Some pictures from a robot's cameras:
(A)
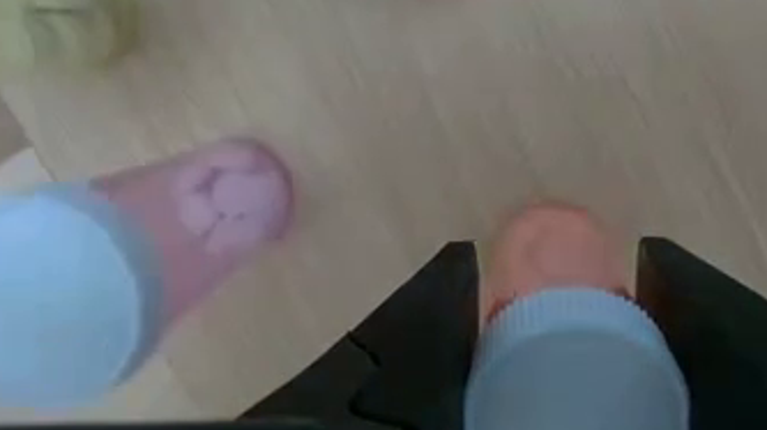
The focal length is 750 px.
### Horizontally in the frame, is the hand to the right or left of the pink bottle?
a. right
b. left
a. right

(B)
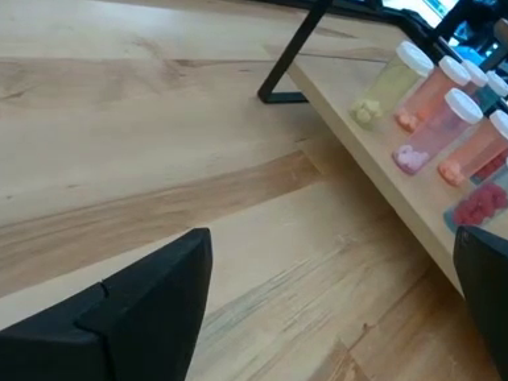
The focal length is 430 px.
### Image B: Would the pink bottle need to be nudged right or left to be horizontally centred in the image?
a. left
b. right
a. left

